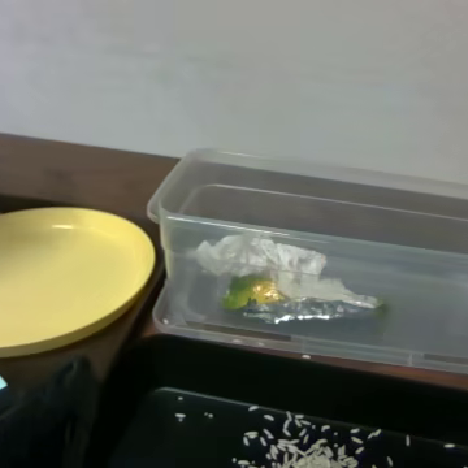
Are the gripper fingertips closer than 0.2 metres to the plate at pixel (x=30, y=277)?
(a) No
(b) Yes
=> a
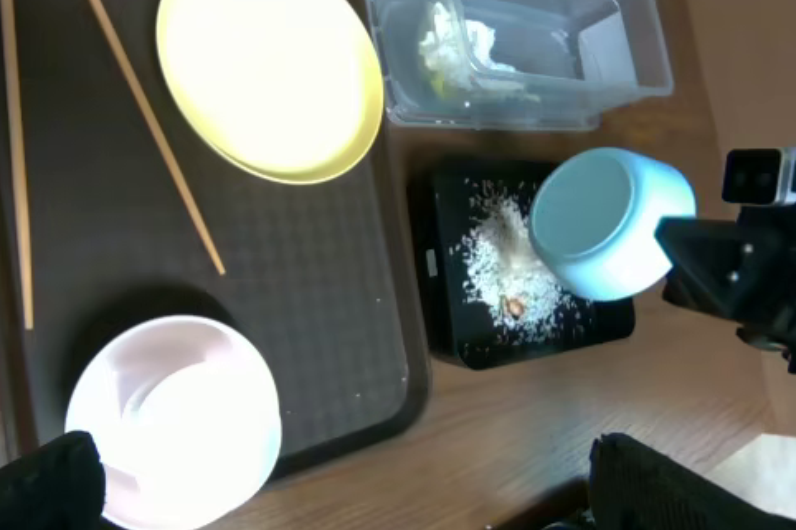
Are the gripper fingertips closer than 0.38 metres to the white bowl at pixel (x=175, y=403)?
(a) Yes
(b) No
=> a
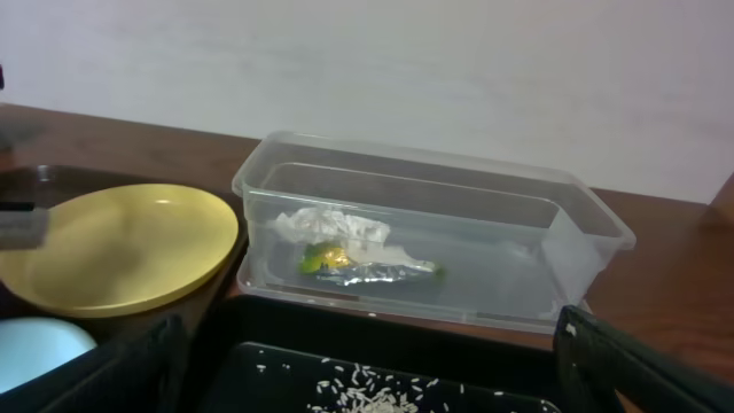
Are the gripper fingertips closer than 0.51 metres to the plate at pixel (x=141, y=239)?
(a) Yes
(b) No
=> a
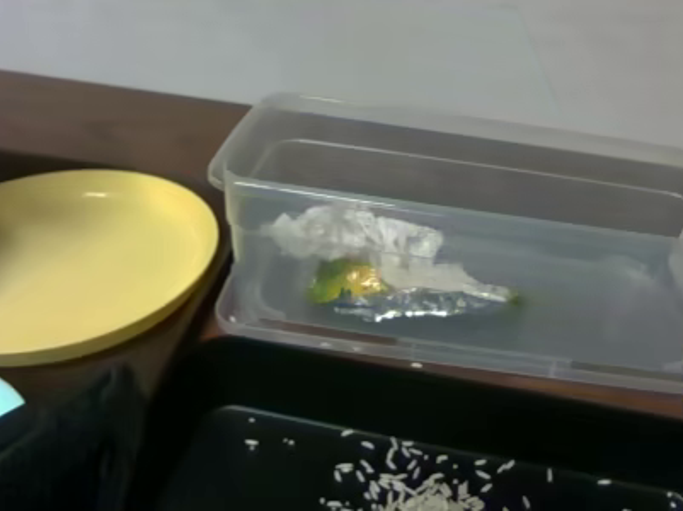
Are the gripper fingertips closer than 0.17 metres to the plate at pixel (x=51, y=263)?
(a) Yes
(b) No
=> b
